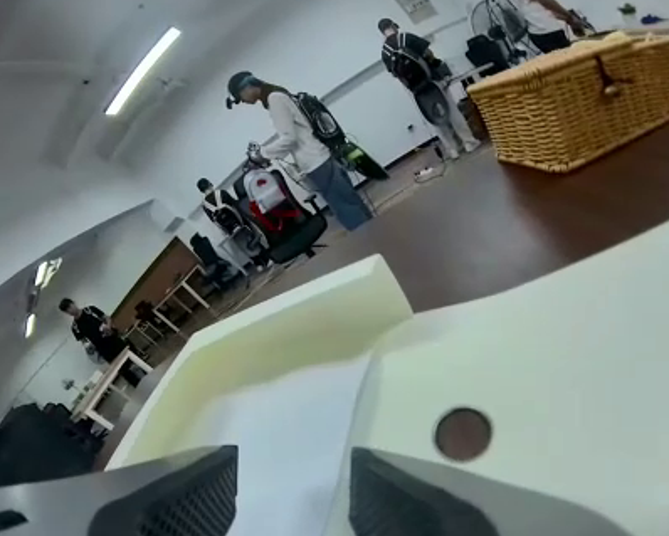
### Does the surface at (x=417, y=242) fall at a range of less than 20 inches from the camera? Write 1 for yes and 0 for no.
1

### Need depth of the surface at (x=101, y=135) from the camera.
About 2921 millimetres from the camera.

